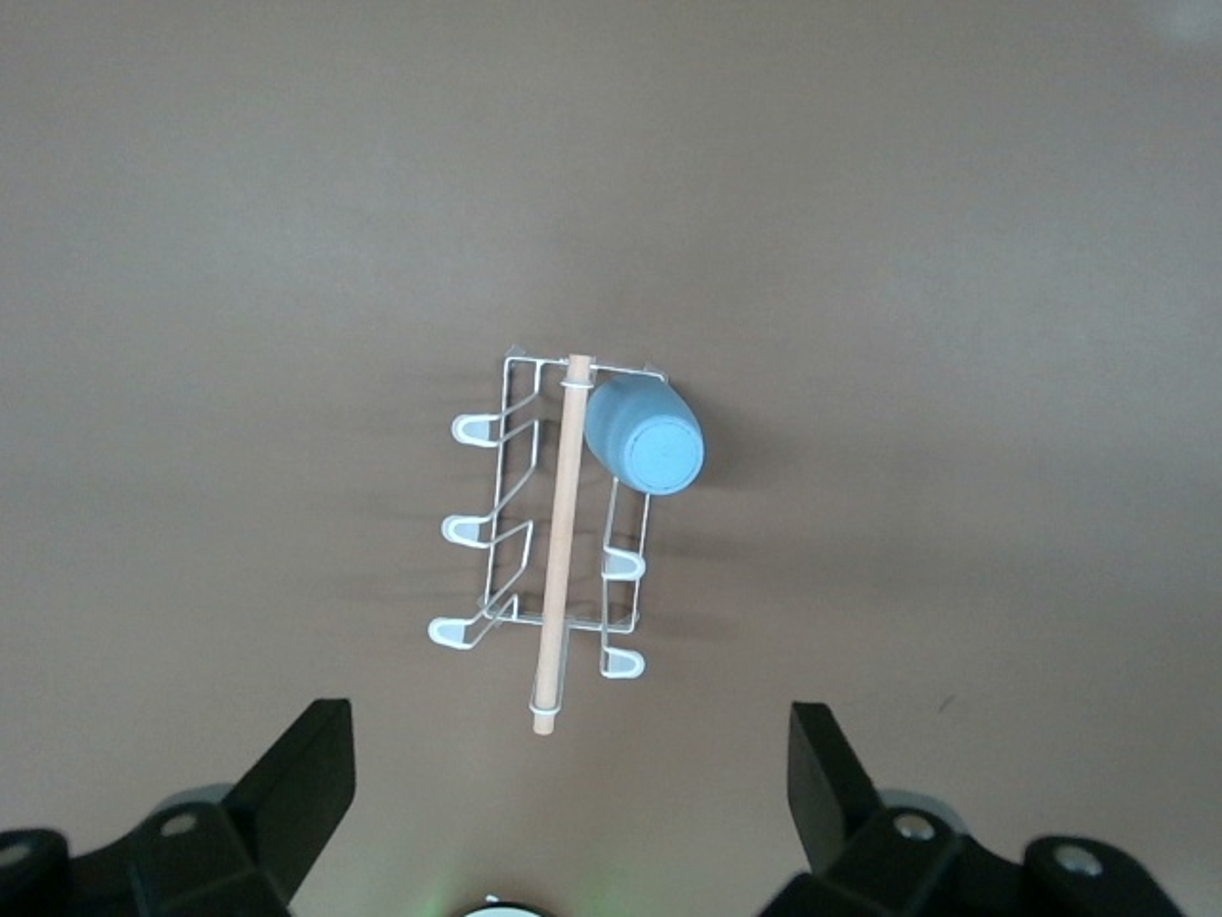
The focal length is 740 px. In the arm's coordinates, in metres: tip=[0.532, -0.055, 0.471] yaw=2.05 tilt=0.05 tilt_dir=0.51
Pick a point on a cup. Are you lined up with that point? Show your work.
Cup: at (646, 438)
Where the gripper would land: (604, 462)
Error right in the picture ~ 0.030 m
Error up in the picture ~ 0.038 m
Picture right, in the arm's axes = (cos(yaw), sin(yaw)) = (cos(2.05), sin(2.05)) = (-0.461, 0.887)
Picture up, in the arm's axes = (-sin(yaw), cos(yaw)) = (-0.887, -0.461)
Move = error right * picture right + error up * picture up = 0.030 * (-0.461, 0.887) + 0.038 * (-0.887, -0.461) = (-0.048, 0.009) m
Goal = tip + move = (0.532, -0.055) + (-0.048, 0.009) = (0.484, -0.046) m
Distance to move = sqrt((-0.048)**2 + 0.009**2) = 0.049 m
Lined up (within 0.02 m)? 0.049 >= 0.02, so no
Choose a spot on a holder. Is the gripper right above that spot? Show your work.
Holder: at (556, 574)
Where the gripper would land: (604, 462)
Error right in the picture ~ -0.029 m
Error up in the picture ~ -0.047 m
Picture right, in the arm's axes = (cos(yaw), sin(yaw)) = (cos(2.05), sin(2.05)) = (-0.461, 0.887)
Picture up, in the arm's axes = (-sin(yaw), cos(yaw)) = (-0.887, -0.461)
Move = error right * picture right + error up * picture up = -0.029 * (-0.461, 0.887) + (-0.047) * (-0.887, -0.461) = (0.055, -0.004) m
Goal = tip + move = (0.532, -0.055) + (0.055, -0.004) = (0.587, -0.059) m
Distance to move = sqrt(0.055**2 + (-0.004)**2) = 0.055 m
Lined up (within 0.02 m)? 0.055 >= 0.02, so no
